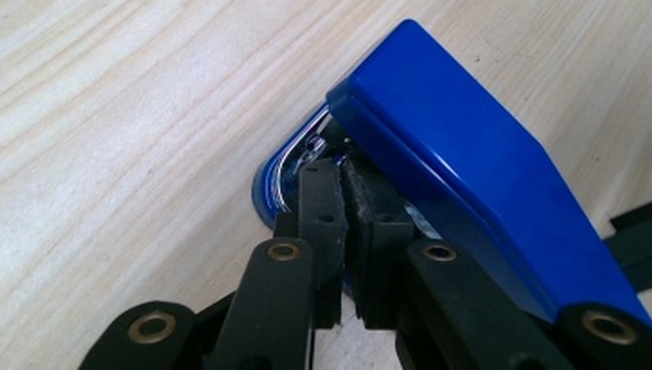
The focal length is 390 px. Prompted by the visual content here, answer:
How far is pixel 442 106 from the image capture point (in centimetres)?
7.8

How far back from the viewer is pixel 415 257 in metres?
0.072

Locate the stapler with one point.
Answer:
(460, 175)

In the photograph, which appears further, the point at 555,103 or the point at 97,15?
the point at 555,103

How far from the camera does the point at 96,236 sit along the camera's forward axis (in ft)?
0.366

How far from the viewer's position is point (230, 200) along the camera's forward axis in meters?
0.124

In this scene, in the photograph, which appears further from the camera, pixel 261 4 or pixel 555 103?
pixel 555 103

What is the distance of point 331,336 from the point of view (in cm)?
12.0

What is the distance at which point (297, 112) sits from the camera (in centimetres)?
13.8

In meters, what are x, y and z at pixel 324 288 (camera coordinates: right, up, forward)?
(0.000, -0.021, 0.078)

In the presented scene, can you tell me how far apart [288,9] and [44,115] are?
0.091 m

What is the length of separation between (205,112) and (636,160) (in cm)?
17.9

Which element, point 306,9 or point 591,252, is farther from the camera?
point 306,9

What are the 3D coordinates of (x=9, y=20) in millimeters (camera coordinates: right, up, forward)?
(-102, 53, 123)

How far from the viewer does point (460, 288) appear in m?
0.064

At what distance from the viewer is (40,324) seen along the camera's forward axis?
0.102 meters

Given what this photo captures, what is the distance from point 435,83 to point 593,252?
49mm
